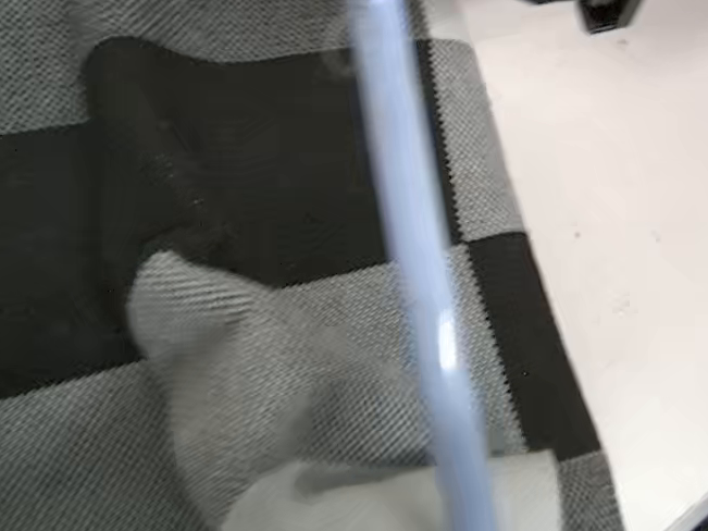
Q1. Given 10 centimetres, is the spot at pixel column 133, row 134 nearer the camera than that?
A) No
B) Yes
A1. A) No

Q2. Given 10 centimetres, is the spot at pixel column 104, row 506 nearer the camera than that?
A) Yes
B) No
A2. B) No

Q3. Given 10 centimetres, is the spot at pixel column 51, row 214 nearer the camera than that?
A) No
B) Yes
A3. A) No

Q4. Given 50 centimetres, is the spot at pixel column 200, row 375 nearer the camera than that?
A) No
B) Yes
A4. B) Yes

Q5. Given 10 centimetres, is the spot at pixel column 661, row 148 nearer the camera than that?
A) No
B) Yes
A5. A) No

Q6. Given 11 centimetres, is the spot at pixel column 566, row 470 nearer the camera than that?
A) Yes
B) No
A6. B) No

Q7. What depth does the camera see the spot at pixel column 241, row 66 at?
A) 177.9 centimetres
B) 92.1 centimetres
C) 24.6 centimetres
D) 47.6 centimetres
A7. C) 24.6 centimetres

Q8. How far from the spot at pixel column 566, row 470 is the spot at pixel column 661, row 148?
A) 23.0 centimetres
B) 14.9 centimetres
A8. B) 14.9 centimetres

